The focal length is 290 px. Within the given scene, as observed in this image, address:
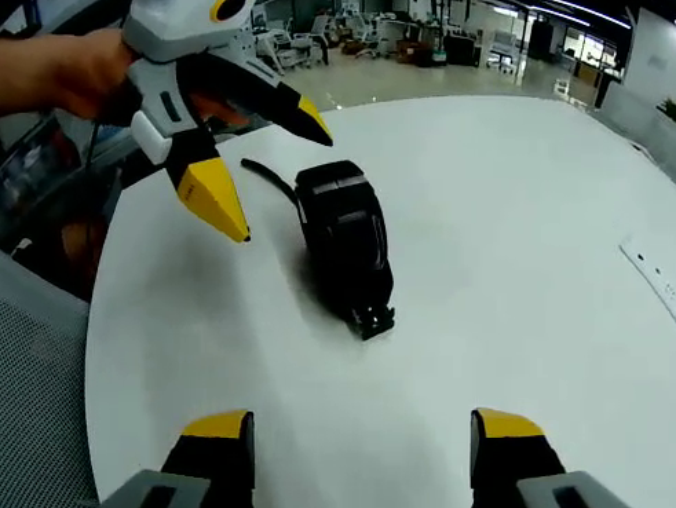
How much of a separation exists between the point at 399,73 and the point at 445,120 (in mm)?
3670

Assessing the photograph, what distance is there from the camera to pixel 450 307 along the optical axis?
0.20 meters

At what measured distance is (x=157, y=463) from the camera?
0.435 ft

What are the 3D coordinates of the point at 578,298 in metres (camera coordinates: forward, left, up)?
(0.189, -0.210, -0.035)

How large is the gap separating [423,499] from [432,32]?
5155 millimetres

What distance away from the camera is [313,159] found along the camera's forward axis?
1.159 feet

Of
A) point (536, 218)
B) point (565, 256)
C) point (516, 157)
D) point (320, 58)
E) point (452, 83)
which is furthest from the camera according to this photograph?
point (320, 58)

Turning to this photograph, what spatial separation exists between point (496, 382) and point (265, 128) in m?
0.47

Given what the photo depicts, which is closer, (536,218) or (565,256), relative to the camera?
(565,256)

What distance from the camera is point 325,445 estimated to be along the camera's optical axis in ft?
0.47

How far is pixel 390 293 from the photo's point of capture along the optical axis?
191 millimetres

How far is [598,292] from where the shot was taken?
190 mm

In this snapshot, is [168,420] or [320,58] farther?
[320,58]

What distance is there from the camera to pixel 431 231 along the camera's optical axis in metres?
0.25

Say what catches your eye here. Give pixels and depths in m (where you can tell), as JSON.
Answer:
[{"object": "tape measure", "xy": [346, 238], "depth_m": 0.165}, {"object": "grey mesh chair", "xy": [2, 390]}]

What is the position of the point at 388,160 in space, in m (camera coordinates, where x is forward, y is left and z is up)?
(0.338, -0.060, 0.115)

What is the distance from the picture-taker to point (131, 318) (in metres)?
0.21

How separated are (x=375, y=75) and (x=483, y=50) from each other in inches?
91.34
